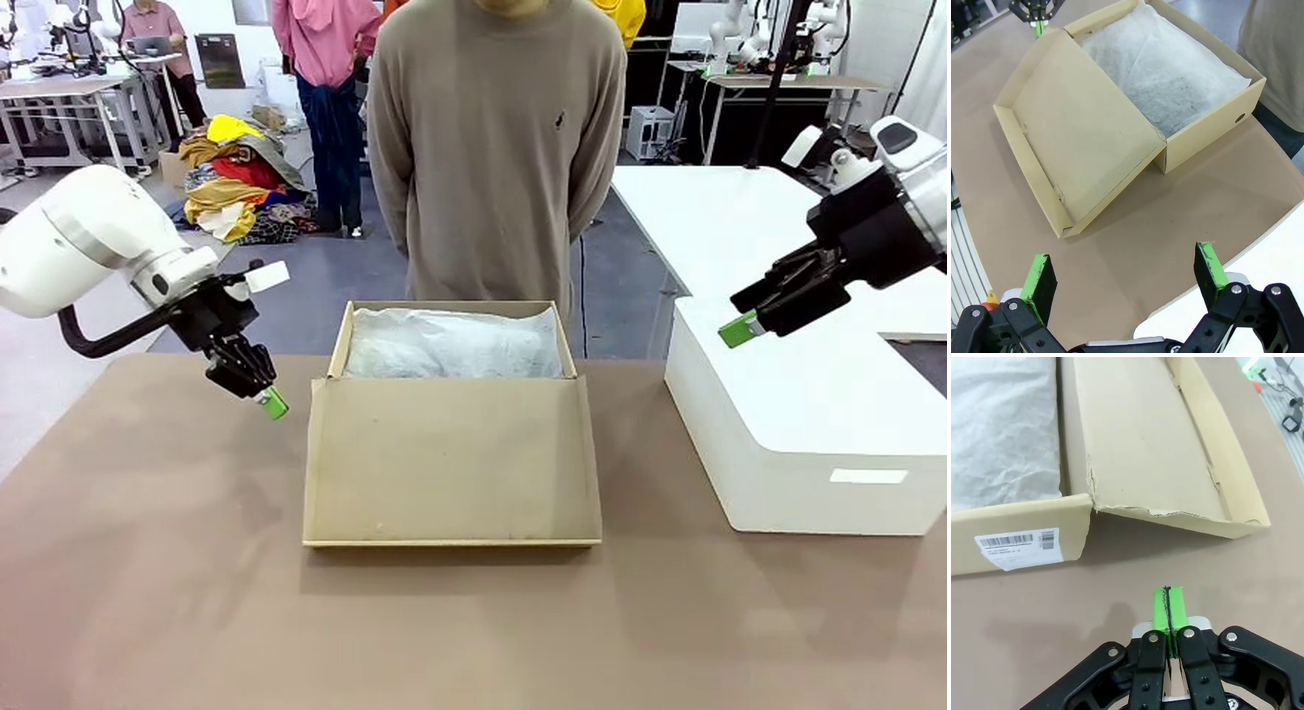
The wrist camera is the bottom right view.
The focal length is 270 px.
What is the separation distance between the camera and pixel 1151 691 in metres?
0.078

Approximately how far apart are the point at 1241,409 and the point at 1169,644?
422mm

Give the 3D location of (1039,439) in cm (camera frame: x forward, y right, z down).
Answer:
(21.1, -7.5, -8.1)

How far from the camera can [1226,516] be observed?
11.84 inches

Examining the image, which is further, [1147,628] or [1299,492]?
[1299,492]

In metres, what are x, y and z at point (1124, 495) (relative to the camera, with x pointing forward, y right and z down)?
(0.153, -0.001, -0.022)

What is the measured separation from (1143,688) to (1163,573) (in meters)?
0.179

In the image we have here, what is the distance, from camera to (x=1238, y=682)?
9.8 centimetres

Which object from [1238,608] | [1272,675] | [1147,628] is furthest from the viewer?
[1238,608]

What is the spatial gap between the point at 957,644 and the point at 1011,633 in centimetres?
5.4

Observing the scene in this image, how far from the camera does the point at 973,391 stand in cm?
17.4

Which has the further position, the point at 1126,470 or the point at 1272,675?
the point at 1126,470

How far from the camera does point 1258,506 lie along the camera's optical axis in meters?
0.274

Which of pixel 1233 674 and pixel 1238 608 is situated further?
pixel 1238 608

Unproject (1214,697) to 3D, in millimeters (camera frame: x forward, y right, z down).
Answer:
(72, 28, 53)

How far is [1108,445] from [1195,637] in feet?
0.391

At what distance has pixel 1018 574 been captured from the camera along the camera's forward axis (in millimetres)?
223

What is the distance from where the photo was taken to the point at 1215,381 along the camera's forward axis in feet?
1.324

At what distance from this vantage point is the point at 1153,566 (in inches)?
10.16

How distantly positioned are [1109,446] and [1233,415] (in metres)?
0.316

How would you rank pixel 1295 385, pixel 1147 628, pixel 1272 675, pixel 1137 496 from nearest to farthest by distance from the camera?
pixel 1272 675 < pixel 1147 628 < pixel 1137 496 < pixel 1295 385

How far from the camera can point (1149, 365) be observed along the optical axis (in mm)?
301

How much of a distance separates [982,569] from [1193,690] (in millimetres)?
185
